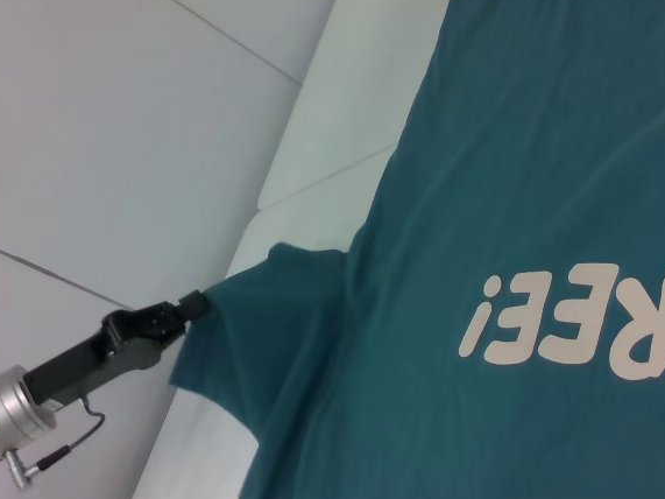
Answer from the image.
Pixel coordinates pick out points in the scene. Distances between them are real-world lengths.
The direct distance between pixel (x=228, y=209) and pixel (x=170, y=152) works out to 10.3 cm.
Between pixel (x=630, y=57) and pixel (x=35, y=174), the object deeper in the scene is pixel (x=35, y=174).
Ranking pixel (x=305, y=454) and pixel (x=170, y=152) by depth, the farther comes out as pixel (x=170, y=152).
